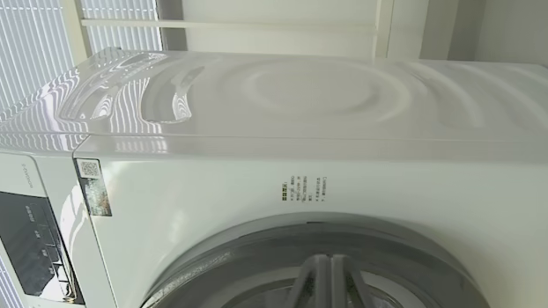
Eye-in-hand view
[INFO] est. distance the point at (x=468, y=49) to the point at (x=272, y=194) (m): 0.942
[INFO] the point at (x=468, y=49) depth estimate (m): 1.175
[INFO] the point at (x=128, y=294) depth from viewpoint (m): 0.518
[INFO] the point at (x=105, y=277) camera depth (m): 0.509
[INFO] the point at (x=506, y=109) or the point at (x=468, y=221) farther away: point at (x=506, y=109)
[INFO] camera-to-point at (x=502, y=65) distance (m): 0.856
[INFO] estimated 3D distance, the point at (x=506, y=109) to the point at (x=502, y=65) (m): 0.318
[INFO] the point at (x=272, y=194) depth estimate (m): 0.459
